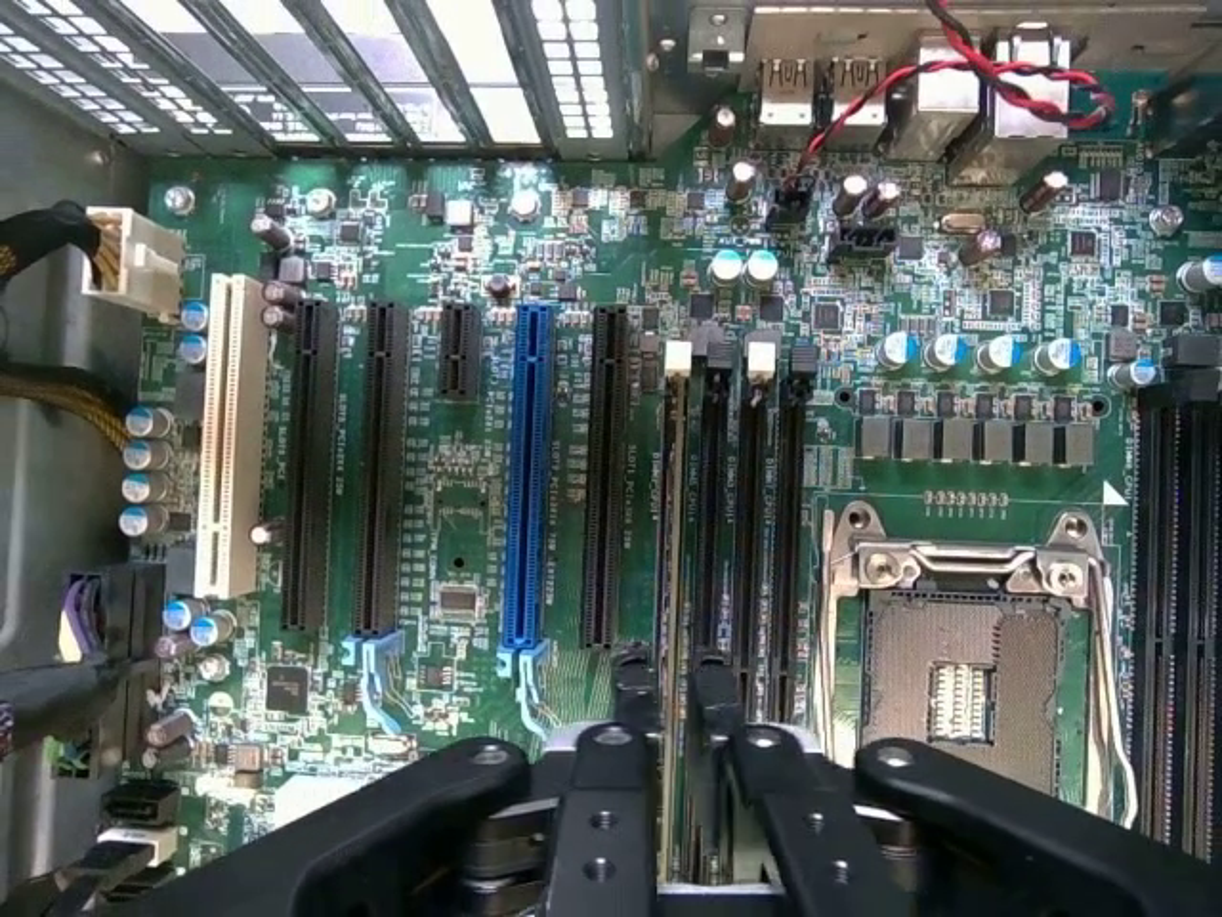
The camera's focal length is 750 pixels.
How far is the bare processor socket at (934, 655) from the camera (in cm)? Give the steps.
Physical size ≈ 7.5 cm
Edge pixels: (816, 652), (1114, 662)
Size in pixels = sqrt((1114 - 816)^2 + (662 - 652)^2) = 298 px
Distance = focal length * physical size / size in pixels = 750 * 7.5 / 298 = 18.9 cm
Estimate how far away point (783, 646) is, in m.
0.197
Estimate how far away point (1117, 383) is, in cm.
19.5
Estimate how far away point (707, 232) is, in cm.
20.5
